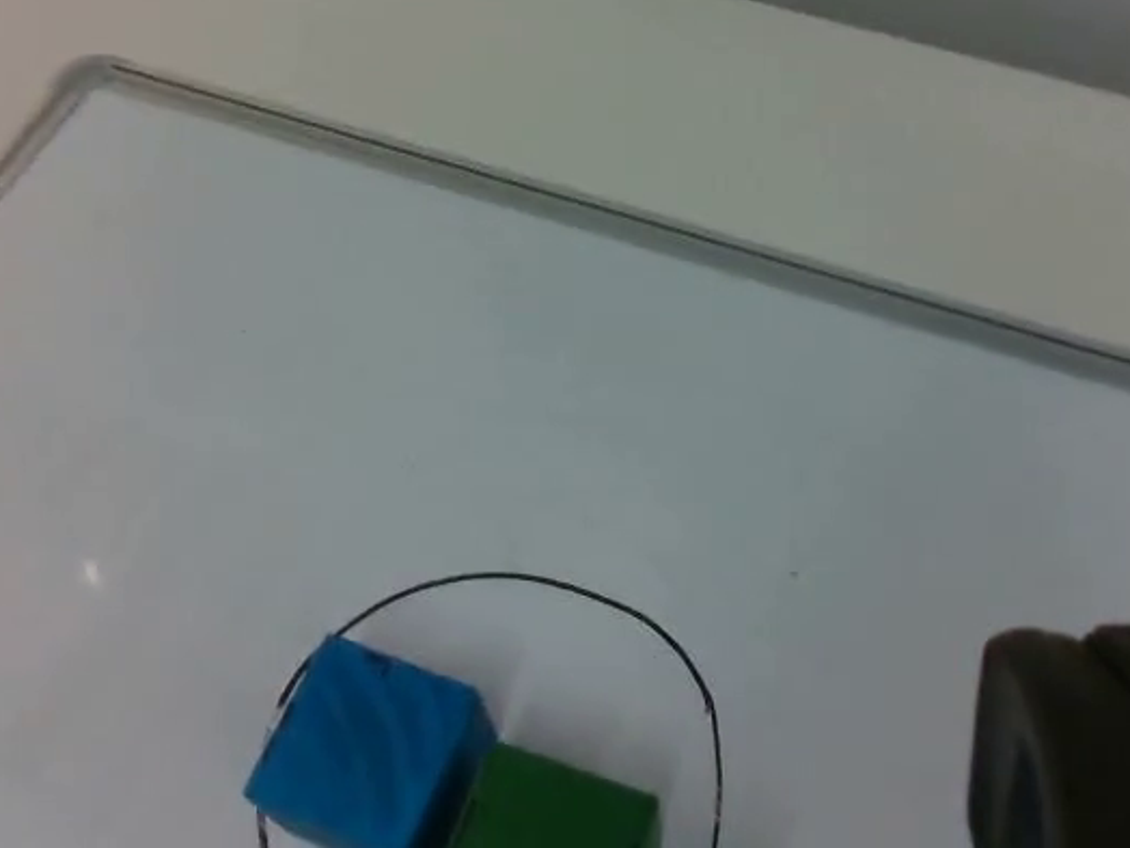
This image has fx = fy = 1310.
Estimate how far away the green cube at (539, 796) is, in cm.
35.4
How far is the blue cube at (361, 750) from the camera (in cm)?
37.4
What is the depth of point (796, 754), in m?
0.410
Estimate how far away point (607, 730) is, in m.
0.418
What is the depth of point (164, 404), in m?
0.499
